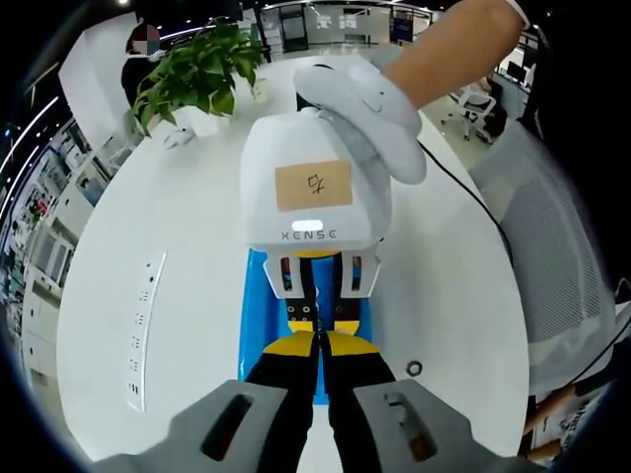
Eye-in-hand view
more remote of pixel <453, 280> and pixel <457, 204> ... pixel <457, 204>
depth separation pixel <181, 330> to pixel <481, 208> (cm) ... 5.7
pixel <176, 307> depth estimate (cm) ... 24.6
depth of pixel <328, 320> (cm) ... 22.2
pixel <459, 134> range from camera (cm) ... 165.0
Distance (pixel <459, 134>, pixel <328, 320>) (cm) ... 238.8
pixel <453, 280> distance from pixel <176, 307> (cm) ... 38.8
